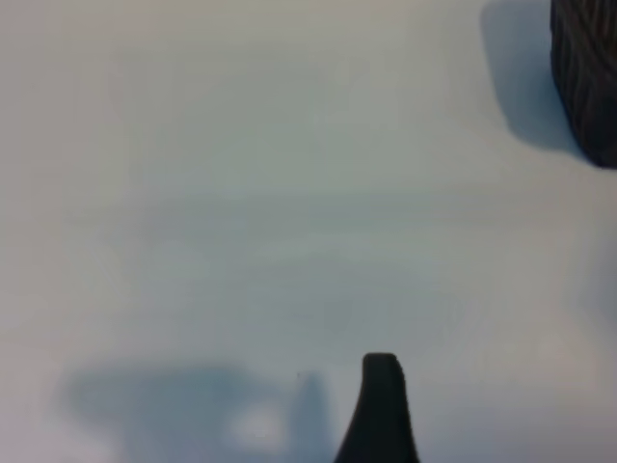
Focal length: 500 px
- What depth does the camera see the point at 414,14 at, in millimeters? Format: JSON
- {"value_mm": 392}
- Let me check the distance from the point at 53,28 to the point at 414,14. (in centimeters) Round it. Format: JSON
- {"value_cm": 28}
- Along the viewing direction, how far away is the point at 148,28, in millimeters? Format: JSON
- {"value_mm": 382}
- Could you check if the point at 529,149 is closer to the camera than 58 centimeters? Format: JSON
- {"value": true}
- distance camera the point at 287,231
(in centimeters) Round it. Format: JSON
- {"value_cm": 30}
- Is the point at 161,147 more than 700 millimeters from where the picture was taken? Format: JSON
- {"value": false}
